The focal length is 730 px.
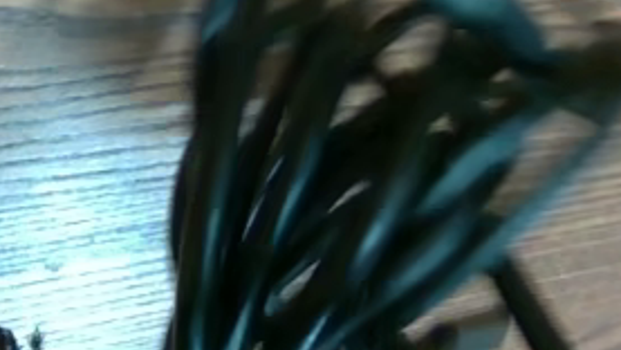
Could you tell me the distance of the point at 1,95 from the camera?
6.58 inches

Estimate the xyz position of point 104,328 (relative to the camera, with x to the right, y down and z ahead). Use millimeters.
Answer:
(-62, 46, 215)

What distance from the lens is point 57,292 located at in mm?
202

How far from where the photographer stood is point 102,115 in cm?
18.0

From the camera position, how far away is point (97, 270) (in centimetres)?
20.4

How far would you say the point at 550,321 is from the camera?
0.295 m

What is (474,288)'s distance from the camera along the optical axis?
26.9 cm

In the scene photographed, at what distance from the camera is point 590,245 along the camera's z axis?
0.281 m

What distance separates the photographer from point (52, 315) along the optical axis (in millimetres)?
206

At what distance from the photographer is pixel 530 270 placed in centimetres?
27.5

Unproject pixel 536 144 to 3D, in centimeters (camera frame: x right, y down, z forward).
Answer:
(7.0, -1.0, 24.2)
